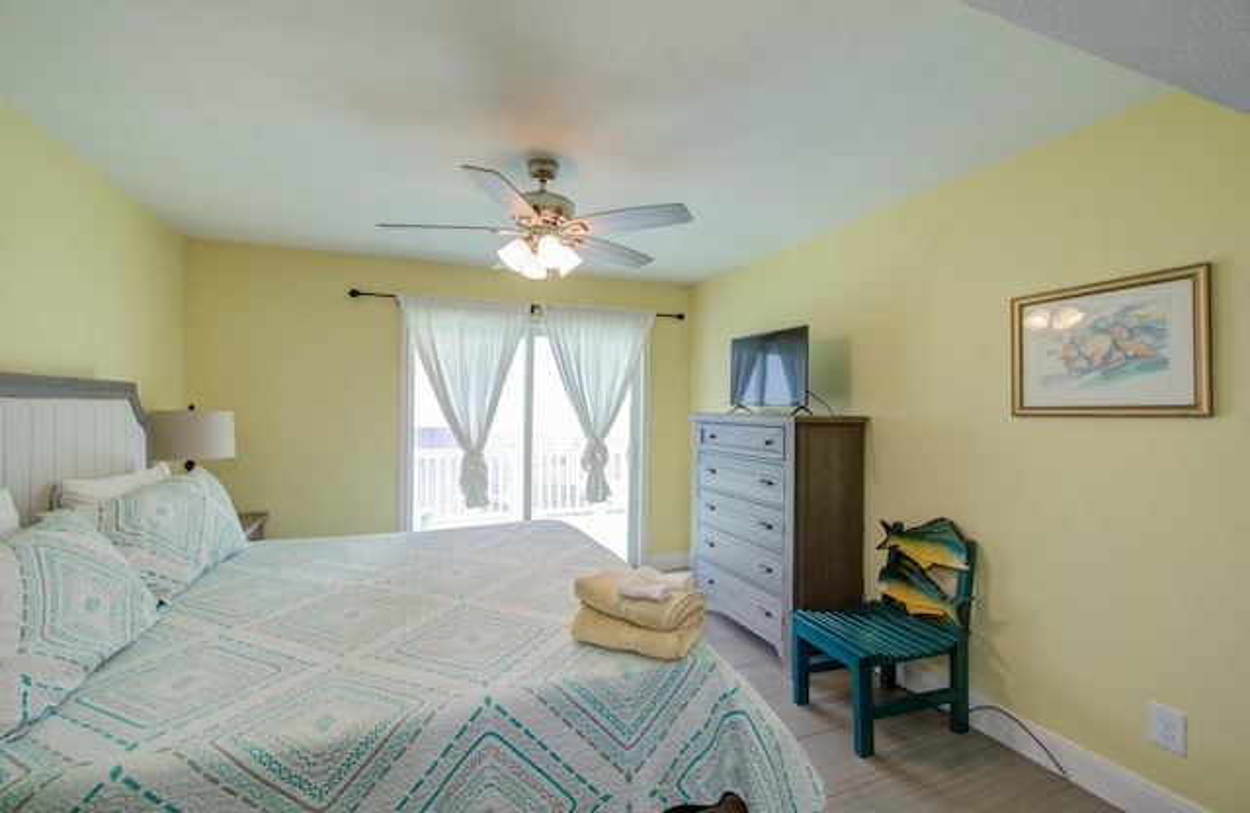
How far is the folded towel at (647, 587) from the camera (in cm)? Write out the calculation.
Endpoints: (620, 583), (668, 595)
Physical size ≈ 14.6 cm
Size in the image = sqrt((668 - 620)^2 + (595 - 583)^2) = 49 px
Focal length ≈ 520 px
Depth = focal length * physical size / size in the image = 520 * 14.6 / 49 = 154.9 cm
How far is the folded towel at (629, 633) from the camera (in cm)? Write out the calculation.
Endpoints: (570, 629), (701, 637)
Physical size ≈ 38.1 cm
Size in the image = sqrt((701 - 570)^2 + (637 - 629)^2) = 131 px
Depth = focal length * physical size / size in the image = 520 * 38.1 / 131 = 151.2 cm
